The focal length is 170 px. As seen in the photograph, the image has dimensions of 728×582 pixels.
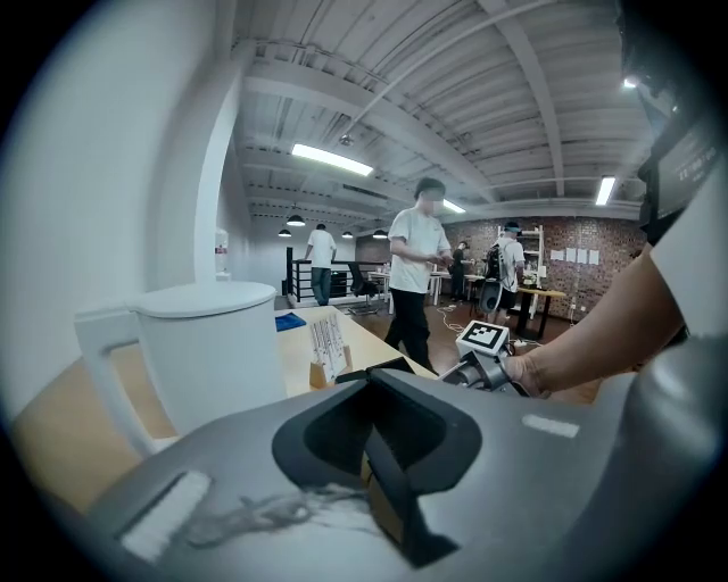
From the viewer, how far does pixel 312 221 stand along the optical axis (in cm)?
526.9

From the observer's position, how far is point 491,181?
9.806ft

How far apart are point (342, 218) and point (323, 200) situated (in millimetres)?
1015

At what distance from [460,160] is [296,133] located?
8.795 ft

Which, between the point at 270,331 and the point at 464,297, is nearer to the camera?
the point at 270,331

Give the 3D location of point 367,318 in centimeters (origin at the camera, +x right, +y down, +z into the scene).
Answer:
(2.7, 57.6, 297.4)

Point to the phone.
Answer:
(398, 500)

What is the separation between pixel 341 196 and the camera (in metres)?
4.09

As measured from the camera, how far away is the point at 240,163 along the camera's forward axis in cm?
218.2

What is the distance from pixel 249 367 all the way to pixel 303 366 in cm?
29.6

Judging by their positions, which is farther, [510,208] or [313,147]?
[510,208]

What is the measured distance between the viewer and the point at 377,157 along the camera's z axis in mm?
2772

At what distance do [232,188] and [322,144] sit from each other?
172.0 cm

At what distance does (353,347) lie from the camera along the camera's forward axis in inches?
19.15

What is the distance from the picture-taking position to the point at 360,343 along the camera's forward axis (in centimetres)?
51.3

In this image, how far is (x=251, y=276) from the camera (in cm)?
470.5

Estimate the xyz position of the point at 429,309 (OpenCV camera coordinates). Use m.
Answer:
(1.372, 0.516, 3.590)

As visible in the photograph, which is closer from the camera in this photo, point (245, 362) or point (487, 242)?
point (245, 362)
